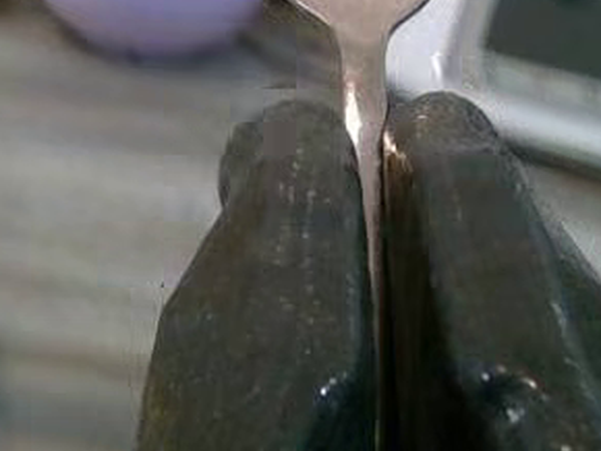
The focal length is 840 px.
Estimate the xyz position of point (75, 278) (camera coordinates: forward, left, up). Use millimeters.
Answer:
(270, 72, -16)

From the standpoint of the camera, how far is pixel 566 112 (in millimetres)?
394

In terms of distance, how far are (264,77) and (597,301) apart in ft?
1.284

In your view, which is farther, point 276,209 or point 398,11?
point 398,11

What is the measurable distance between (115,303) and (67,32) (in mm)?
233

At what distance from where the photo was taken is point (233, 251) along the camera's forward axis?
0.068m

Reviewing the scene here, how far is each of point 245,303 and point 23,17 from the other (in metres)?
0.433

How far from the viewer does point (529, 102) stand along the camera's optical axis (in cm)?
39.6

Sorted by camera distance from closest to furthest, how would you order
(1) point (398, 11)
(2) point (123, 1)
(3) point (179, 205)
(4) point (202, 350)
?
(4) point (202, 350)
(1) point (398, 11)
(3) point (179, 205)
(2) point (123, 1)

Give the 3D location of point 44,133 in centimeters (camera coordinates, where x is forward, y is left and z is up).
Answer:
(34.8, 10.9, 3.9)

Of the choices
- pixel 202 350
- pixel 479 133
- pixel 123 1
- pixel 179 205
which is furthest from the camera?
pixel 123 1

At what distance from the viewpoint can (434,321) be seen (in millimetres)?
64

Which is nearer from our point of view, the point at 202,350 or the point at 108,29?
the point at 202,350

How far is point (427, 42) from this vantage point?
1.329ft

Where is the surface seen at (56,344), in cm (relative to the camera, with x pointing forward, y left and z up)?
(24.3, 7.0, -3.3)

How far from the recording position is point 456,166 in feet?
0.253

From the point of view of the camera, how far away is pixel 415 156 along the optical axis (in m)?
0.080

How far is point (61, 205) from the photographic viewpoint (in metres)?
0.304

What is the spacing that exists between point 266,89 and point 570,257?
0.370 m

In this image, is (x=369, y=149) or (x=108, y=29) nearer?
(x=369, y=149)

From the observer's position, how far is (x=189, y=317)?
6.4 centimetres
